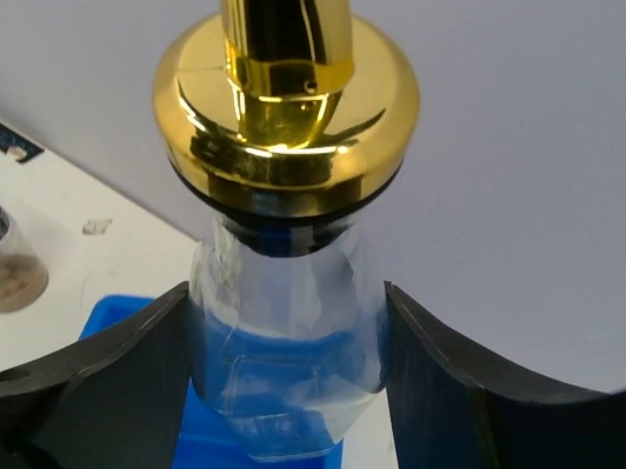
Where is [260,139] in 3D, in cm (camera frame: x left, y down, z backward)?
(0.8, -1.5, -7.1)

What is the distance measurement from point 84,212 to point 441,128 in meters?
0.429

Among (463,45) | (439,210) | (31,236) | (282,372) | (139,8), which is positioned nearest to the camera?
(282,372)

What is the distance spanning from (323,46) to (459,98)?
193 millimetres

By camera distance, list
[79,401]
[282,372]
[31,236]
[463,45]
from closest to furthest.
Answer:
[79,401], [282,372], [463,45], [31,236]

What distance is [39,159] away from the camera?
578 mm

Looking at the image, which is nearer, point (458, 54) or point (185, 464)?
point (458, 54)

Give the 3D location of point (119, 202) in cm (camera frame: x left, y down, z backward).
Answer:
(22.7, -3.7, -53.8)

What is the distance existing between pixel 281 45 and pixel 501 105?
0.195 meters

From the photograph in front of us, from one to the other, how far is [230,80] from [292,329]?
0.197 ft

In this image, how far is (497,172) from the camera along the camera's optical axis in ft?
0.838

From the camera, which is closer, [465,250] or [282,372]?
[282,372]

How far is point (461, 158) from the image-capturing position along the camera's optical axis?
0.863 feet

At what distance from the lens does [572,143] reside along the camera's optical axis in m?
0.223

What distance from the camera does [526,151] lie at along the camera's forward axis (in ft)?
0.782

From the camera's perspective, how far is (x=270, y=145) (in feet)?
0.233

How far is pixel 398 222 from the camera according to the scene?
32.4 cm

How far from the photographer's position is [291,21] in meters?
0.065

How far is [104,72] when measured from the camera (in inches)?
16.42

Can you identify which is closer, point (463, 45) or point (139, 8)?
point (463, 45)

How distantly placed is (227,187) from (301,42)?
0.080ft

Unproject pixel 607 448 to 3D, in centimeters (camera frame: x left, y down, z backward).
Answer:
(-2.7, 2.0, -4.1)

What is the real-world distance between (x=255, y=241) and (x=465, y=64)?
186mm
